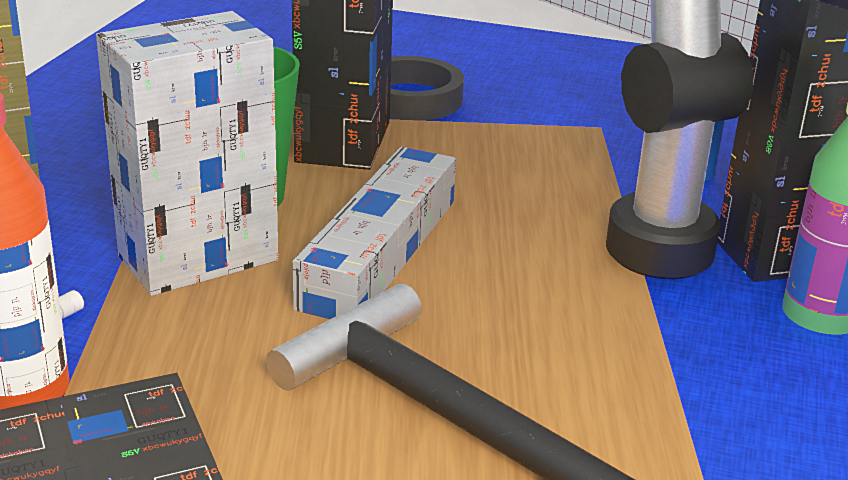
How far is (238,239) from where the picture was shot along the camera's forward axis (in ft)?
2.75

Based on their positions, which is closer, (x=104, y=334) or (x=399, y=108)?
(x=104, y=334)

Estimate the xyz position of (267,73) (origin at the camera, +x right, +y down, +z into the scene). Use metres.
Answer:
(-0.102, -0.109, 0.793)

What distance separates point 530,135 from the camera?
3.507 ft

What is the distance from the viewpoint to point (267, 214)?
0.84m

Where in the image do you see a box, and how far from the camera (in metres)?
[374, 233], 0.826 metres

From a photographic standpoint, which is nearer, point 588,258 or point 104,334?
point 104,334

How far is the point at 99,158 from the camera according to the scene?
1003 millimetres

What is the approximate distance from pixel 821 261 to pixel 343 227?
0.32 meters

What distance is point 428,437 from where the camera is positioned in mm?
703

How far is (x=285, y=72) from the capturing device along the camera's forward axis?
3.027ft

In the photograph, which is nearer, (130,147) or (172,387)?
(172,387)

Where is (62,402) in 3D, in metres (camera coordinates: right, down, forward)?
(-0.210, 0.094, 0.703)

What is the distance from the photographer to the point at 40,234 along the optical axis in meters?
0.67

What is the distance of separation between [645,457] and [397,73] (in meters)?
0.56

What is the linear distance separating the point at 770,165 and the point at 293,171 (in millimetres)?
379

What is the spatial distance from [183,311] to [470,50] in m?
0.55

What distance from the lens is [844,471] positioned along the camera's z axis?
0.69 m
